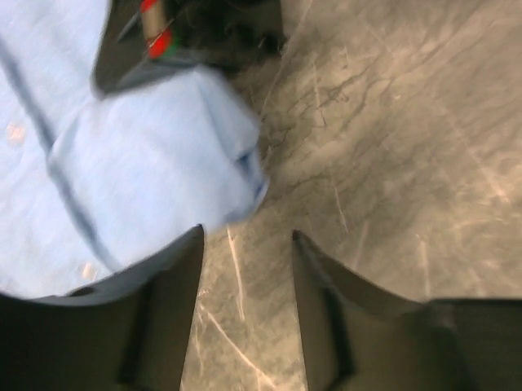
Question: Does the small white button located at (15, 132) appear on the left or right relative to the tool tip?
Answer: left

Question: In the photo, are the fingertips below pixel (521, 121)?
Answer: yes

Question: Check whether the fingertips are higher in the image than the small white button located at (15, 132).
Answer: no

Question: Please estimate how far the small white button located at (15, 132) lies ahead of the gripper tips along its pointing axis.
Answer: 8.5cm

